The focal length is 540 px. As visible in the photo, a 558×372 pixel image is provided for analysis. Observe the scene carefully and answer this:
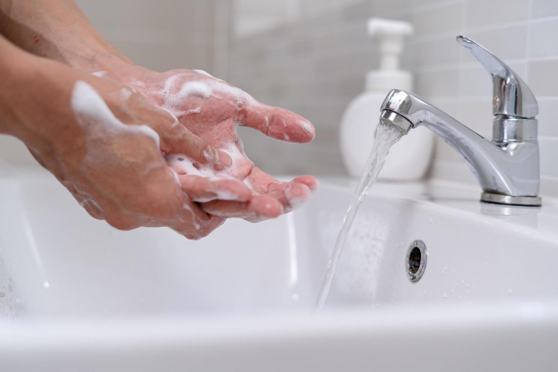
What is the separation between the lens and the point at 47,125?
41 centimetres

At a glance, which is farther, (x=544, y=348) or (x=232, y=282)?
(x=232, y=282)

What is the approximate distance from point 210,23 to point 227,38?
0.26 ft

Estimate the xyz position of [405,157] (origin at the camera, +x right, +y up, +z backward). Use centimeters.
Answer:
(20, 4, -83)

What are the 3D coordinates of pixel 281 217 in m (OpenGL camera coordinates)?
(0.00, -0.05, -0.82)

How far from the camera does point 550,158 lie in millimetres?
666

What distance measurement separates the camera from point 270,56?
1453 mm

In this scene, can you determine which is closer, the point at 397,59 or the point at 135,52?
the point at 397,59

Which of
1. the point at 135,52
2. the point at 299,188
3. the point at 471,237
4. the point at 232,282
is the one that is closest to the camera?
the point at 299,188

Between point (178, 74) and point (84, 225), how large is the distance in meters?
0.30

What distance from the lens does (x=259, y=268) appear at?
0.78 m

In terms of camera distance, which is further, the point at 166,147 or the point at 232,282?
the point at 232,282

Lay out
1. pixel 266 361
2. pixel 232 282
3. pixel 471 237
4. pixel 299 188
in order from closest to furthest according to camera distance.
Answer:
pixel 266 361, pixel 299 188, pixel 471 237, pixel 232 282

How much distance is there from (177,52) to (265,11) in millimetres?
341

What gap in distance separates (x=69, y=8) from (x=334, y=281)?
481mm

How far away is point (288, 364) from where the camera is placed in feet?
0.85

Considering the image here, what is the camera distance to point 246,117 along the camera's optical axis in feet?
1.95

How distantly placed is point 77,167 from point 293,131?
0.71 ft

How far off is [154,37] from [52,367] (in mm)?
1519

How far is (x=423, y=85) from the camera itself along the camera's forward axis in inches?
34.8

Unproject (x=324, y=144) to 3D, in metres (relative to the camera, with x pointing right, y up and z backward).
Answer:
(0.10, 0.09, -1.19)

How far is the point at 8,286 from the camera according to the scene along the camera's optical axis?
0.61m

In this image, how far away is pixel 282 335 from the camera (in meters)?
0.25
